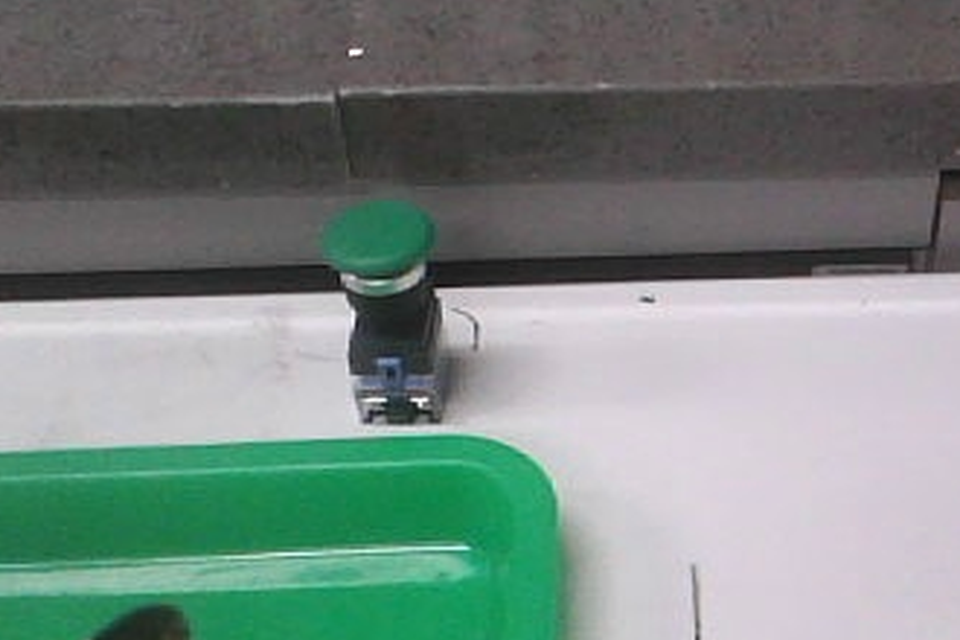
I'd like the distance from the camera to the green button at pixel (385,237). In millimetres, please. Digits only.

482

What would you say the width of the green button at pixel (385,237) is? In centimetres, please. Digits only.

3.6

